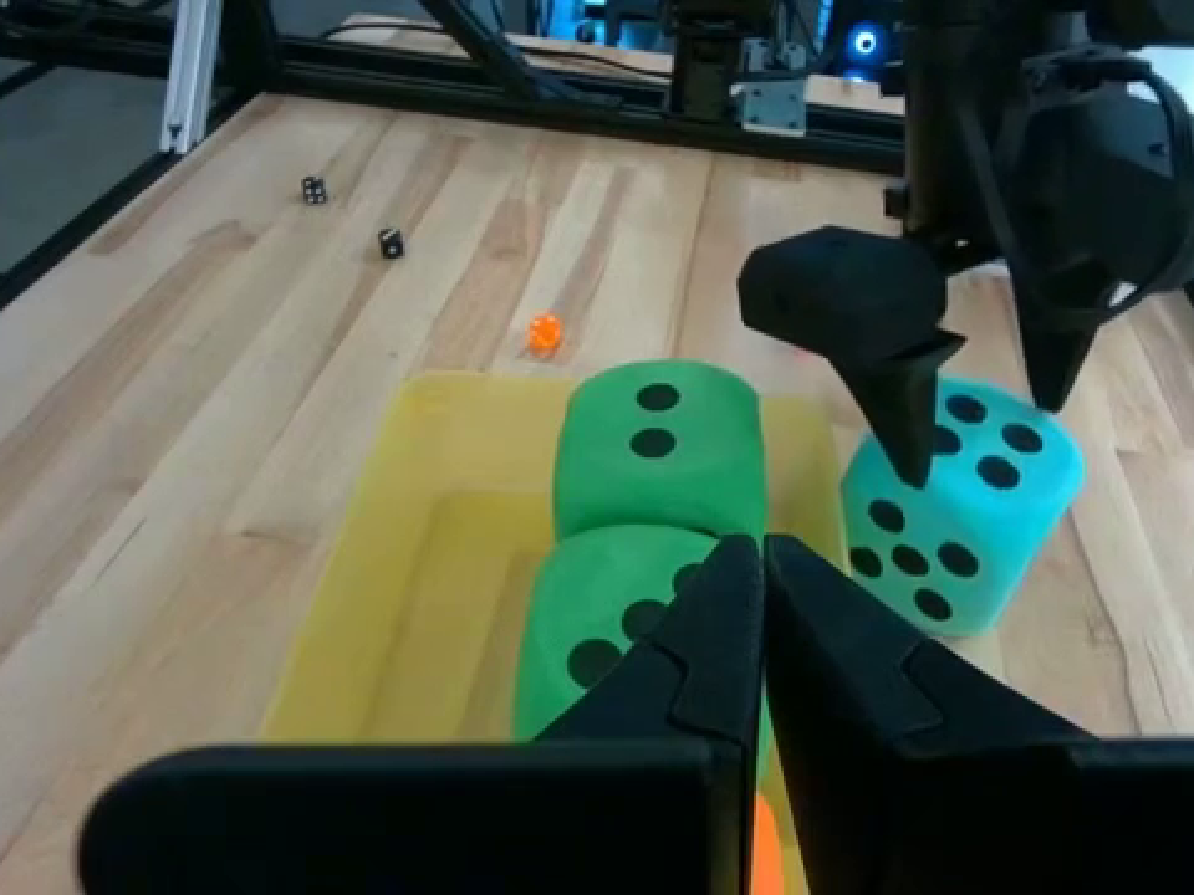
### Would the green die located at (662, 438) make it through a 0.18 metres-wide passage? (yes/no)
yes

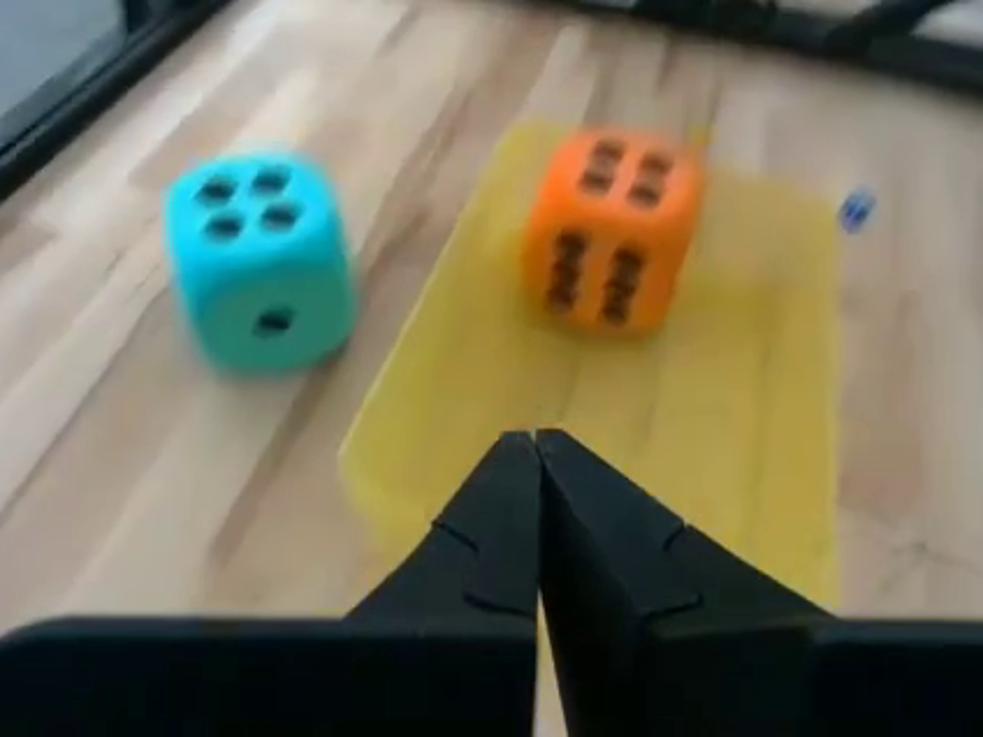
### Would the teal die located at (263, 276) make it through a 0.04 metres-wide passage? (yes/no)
no

